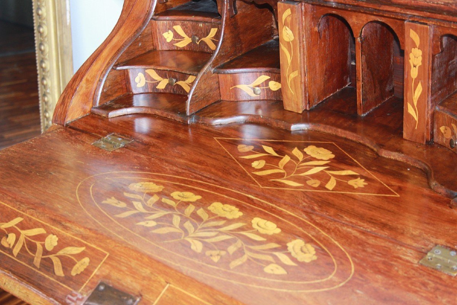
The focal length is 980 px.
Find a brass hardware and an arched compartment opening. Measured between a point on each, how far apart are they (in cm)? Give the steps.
Brass hardware: at (112, 142), depth ≈ 176.0 cm
Arched compartment opening: at (329, 58), depth ≈ 182.4 cm
Gap in the image plane ≈ 42.6 cm
Depth gap = 182.4 − 176.0 = 6.4 cm
Straight-line distance = √(gap in the image plane² + depth gap²) = √(42.6² + 6.4²) = 43.1 cm
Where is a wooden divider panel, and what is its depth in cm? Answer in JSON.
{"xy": [417, 83], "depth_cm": 160.9}
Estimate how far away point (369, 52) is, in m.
1.733
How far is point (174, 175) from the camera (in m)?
1.635
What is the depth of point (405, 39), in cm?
157.7
